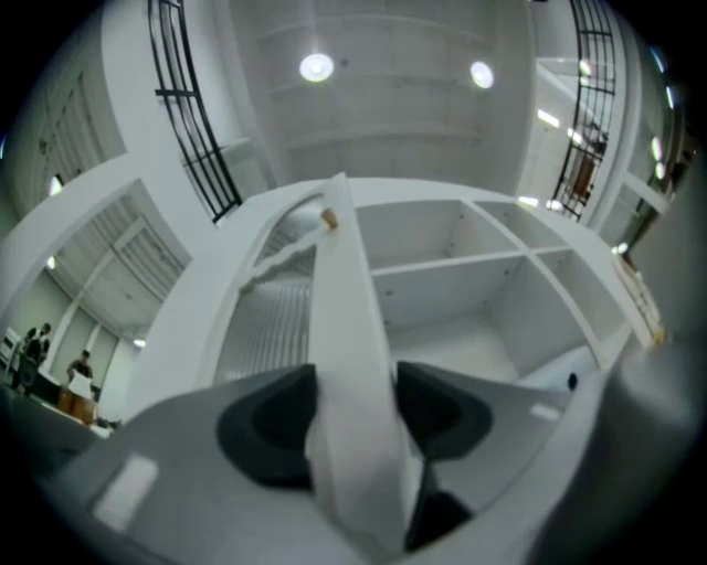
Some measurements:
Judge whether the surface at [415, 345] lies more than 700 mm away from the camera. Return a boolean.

false

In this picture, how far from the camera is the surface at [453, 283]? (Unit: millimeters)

Roughly 334 mm.

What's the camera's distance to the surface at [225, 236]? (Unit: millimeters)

1141 mm.

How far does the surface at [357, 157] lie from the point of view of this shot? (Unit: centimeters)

Roughly 352.8 cm from the viewpoint.

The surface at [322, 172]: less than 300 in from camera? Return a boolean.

true

